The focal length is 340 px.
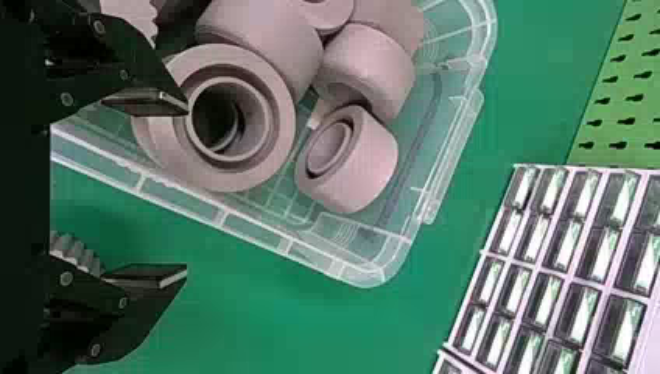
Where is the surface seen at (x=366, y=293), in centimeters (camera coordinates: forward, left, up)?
(44.4, -4.6, -13.7)

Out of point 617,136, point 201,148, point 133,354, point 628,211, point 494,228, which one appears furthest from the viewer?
point 617,136

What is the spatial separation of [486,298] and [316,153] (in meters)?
0.363

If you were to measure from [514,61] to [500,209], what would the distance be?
246mm

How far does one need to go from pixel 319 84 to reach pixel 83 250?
0.851 feet

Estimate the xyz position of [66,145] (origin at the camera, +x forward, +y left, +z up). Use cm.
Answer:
(15.8, 12.6, 2.1)

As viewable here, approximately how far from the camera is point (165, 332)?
32.4cm

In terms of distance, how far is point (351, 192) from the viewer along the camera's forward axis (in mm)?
303

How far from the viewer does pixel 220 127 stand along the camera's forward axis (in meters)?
0.293

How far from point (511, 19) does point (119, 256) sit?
24.94 inches

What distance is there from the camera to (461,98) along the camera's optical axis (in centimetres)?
29.5

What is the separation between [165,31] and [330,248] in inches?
9.32

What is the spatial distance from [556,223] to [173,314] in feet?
1.660

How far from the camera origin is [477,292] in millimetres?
526

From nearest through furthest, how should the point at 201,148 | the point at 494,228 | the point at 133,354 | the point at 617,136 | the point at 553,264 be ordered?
the point at 201,148 → the point at 133,354 → the point at 553,264 → the point at 494,228 → the point at 617,136

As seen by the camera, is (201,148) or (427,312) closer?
(201,148)

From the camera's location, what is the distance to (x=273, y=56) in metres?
0.244

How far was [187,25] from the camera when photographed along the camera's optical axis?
0.295 metres

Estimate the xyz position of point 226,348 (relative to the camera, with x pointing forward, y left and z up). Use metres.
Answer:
(0.355, 0.111, -0.168)

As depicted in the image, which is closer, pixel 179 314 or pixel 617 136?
pixel 179 314

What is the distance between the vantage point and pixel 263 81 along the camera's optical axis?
9.33 inches

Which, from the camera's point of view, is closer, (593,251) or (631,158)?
(593,251)

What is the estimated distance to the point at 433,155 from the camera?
29.1 centimetres
